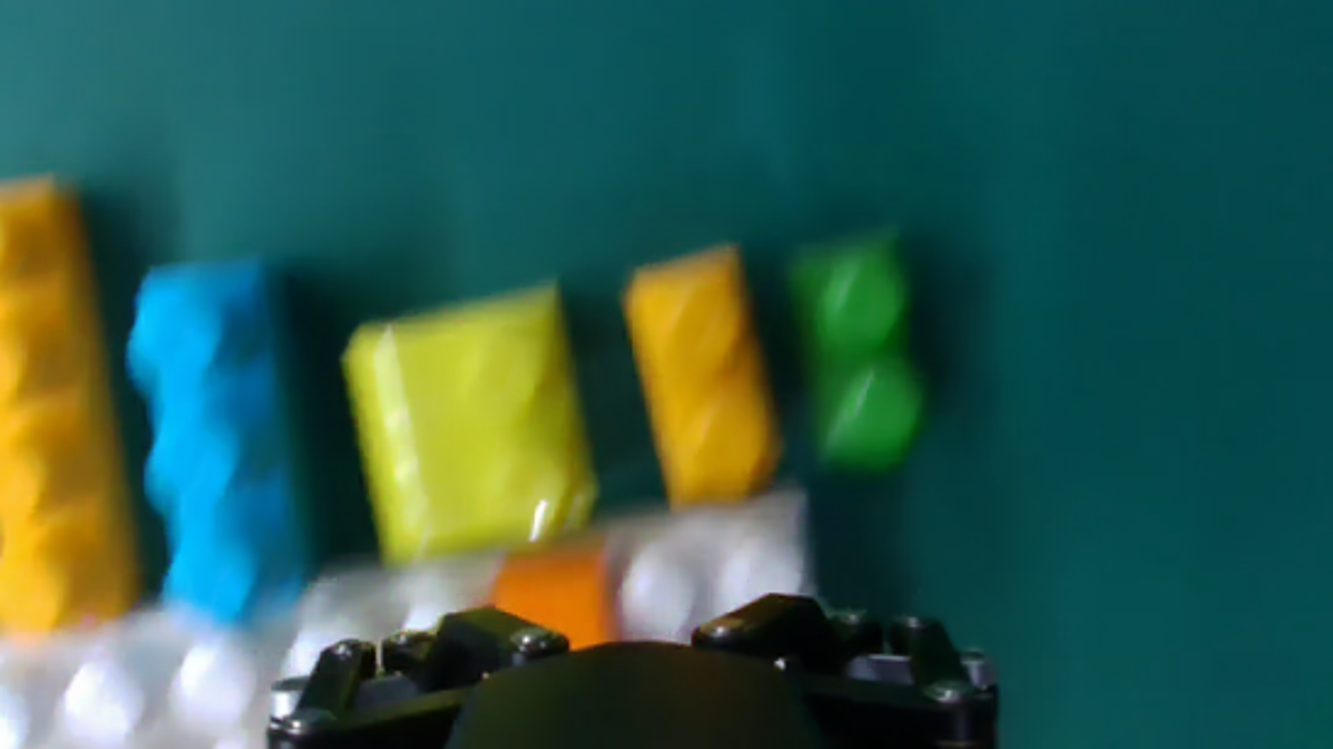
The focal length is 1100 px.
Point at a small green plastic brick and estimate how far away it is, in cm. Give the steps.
Location: (845, 276)
Edge pixels: (810, 366), (901, 350)
Span in the image = √((901 - 810)² + (366 - 350)²) = 92 px
Physical span ≈ 2.8 cm
Distance from the camera = focal length × physical span / span in the image = 1100 × 2.8 / 92 = 33.5 cm
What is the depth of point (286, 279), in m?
0.347
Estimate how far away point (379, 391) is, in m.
0.321
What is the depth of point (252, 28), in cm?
34.1
